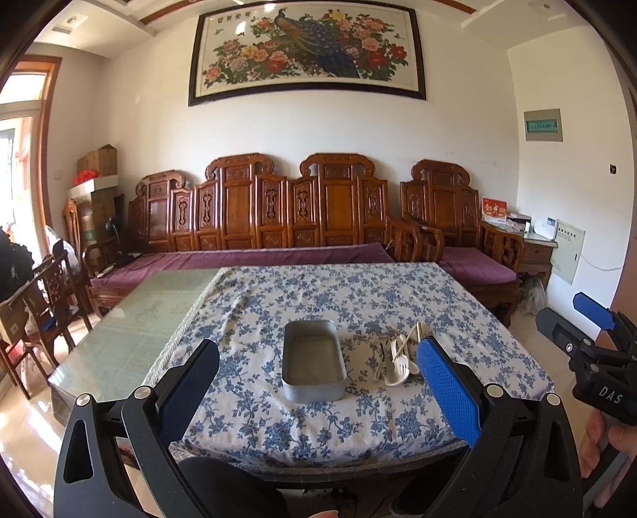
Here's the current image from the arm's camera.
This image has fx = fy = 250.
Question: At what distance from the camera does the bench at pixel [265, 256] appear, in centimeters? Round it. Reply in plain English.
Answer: The bench at pixel [265, 256] appears at a camera distance of 153 cm.

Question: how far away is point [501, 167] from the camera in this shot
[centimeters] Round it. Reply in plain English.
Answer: The range from the camera to point [501, 167] is 158 cm.

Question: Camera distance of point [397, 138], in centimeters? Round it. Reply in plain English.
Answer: The distance between the lens and point [397, 138] is 155 cm.

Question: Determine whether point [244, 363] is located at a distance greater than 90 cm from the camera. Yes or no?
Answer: no

